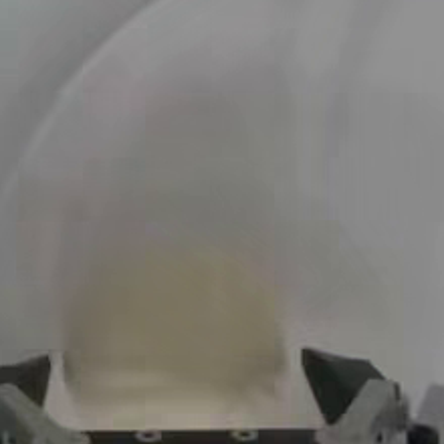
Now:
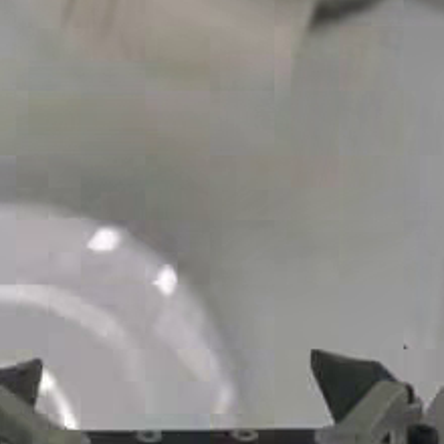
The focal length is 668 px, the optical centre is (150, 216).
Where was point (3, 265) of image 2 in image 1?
[361, 47]
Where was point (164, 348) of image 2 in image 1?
out of view
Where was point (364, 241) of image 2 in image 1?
out of view
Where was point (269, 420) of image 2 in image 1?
out of view
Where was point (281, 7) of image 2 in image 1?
out of view
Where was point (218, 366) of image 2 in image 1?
out of view
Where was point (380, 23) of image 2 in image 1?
out of view
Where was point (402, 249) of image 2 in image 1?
out of view
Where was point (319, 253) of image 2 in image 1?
out of view
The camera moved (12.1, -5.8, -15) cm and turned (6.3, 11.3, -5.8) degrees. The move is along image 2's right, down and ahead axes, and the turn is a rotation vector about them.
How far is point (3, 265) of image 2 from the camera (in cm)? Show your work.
Same point in image 1: (361, 47)
Lens distortion: small
Without the rotation = (361, 47) rotated by (-6.3, -11.3, 5.8) degrees = (232, 143)
Parallax in x = 232 - 3 = 229 px
Pixels from centre = 232 - 150 = 82 px
Depth = (focal length × move right - pixels from centre × move ahead) / parallax = (668 × 12.1 - 82 × (-15)) / 229 = (8082.8 - (-1230)) / 229 = 9312.8 / 229 = 40.7 cm
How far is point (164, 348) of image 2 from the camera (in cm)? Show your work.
Same point in image 1: out of view, so can't triangulate
Depth by eye ≈ 43.7 cm
